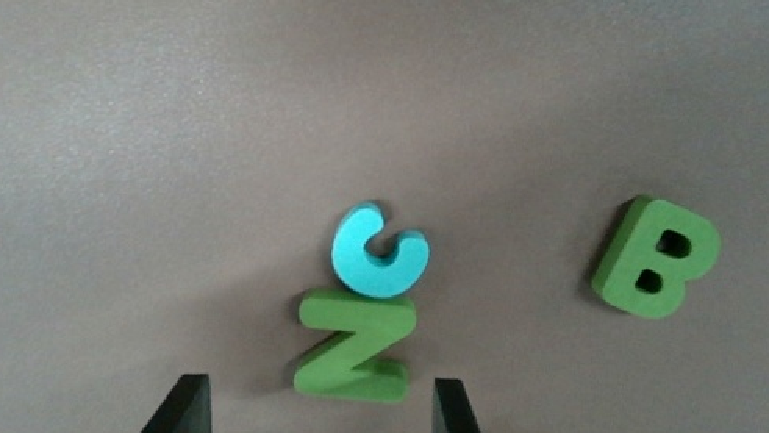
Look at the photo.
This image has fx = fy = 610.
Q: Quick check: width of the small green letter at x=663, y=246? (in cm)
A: Best guess: 2.4 cm.
